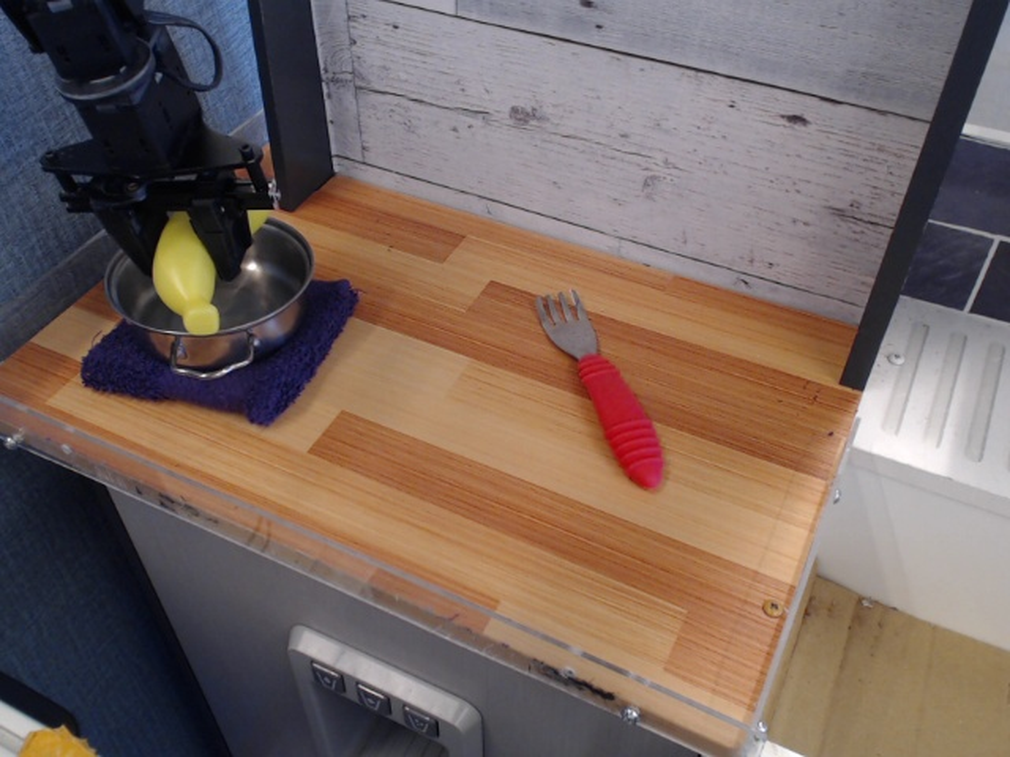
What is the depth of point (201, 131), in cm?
42.6
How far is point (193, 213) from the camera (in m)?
0.424
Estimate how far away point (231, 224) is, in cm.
43.3
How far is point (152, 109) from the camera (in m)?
0.395
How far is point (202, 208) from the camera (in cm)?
42.1
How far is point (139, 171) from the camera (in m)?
0.412
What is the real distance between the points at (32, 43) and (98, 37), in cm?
2.9
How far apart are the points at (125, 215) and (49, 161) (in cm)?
3.9
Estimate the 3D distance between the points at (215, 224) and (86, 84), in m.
0.078
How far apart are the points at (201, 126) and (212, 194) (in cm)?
3.4
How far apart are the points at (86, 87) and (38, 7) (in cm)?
3.3
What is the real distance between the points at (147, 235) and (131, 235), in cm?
1.2
